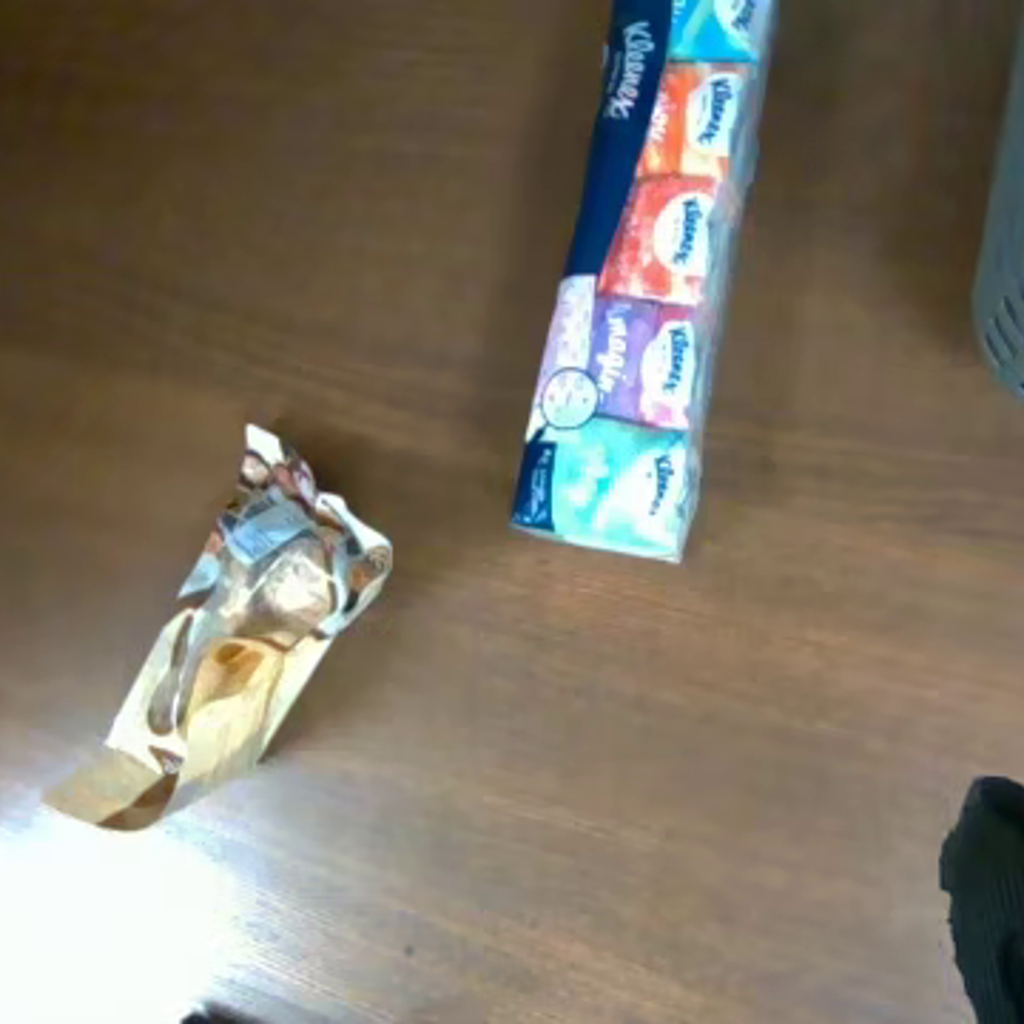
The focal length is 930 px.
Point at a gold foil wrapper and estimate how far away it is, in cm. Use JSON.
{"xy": [291, 570], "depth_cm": 42.5}
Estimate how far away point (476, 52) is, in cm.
49.1
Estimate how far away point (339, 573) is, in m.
0.418
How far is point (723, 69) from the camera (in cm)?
39.6
